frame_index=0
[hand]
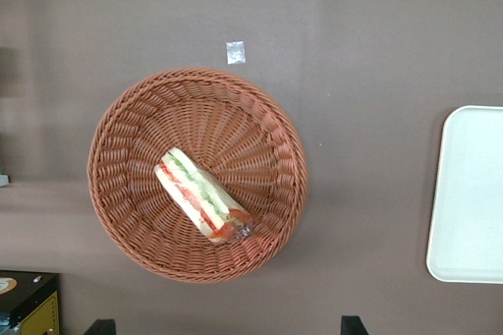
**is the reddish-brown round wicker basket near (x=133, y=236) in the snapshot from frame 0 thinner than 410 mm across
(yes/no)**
Yes

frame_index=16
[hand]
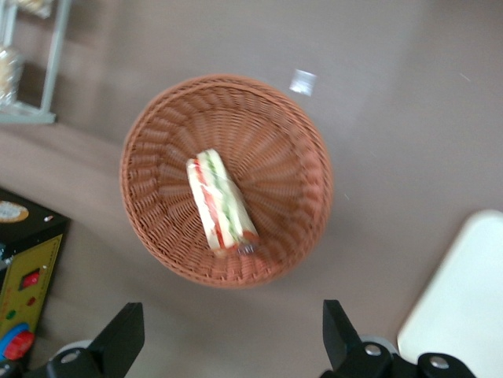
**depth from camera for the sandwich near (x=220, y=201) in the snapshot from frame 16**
It's 380 mm away.

